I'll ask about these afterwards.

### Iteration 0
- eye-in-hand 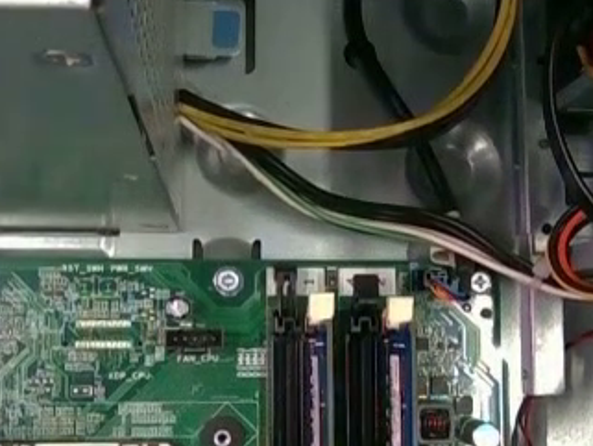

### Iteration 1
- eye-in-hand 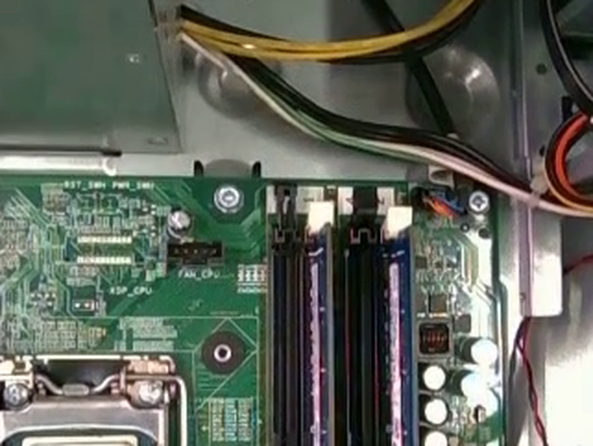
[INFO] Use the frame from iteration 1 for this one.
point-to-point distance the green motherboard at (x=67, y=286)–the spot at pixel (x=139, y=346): 2.6 centimeters
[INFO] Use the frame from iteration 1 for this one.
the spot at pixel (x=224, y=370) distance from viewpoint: 20.2 centimeters
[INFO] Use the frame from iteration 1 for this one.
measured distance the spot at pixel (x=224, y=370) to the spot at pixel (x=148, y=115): 7.2 centimeters
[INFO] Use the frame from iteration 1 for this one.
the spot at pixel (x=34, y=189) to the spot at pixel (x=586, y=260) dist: 16.9 centimeters
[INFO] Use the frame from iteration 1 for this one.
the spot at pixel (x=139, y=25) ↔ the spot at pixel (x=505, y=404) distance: 14.9 centimeters
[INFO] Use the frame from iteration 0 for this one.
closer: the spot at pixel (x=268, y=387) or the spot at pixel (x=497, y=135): the spot at pixel (x=268, y=387)
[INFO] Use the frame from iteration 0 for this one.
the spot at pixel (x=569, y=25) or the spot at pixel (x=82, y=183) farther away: the spot at pixel (x=569, y=25)
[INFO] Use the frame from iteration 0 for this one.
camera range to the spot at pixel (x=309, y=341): 19.7 centimeters
